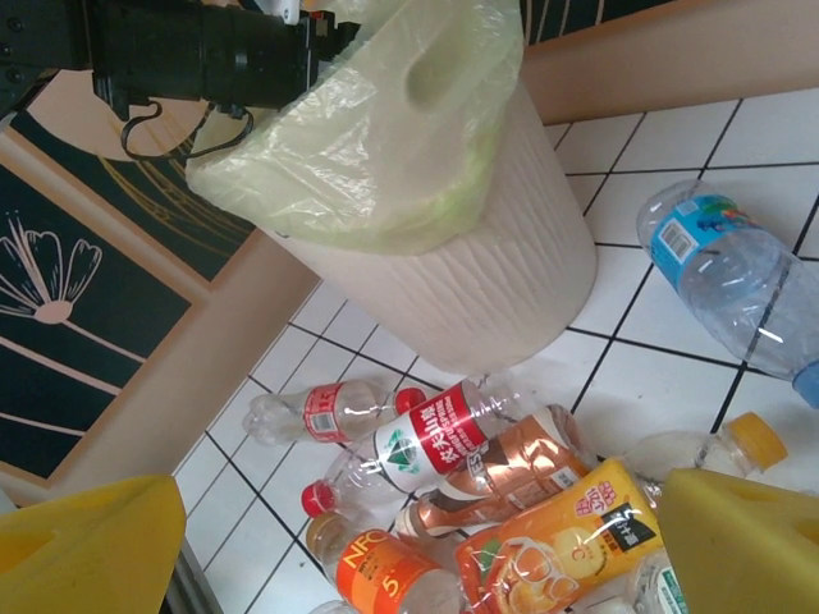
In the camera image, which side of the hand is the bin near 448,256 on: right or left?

right

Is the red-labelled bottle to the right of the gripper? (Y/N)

Y

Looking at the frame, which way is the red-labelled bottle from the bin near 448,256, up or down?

down

